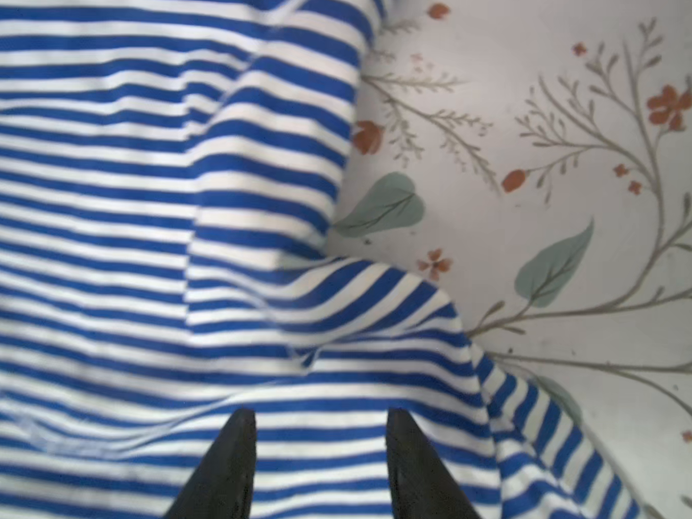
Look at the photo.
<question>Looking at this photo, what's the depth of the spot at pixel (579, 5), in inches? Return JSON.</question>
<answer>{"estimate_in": 4.5}</answer>
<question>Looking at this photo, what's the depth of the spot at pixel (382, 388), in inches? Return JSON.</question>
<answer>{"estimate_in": 5.0}</answer>
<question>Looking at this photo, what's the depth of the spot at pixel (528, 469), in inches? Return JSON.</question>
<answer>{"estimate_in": 5.0}</answer>
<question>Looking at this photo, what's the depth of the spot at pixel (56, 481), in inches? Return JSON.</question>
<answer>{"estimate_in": 5.8}</answer>
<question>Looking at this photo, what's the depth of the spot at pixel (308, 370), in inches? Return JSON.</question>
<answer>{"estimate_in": 5.1}</answer>
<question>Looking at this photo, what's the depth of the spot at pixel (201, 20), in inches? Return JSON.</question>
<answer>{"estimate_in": 4.5}</answer>
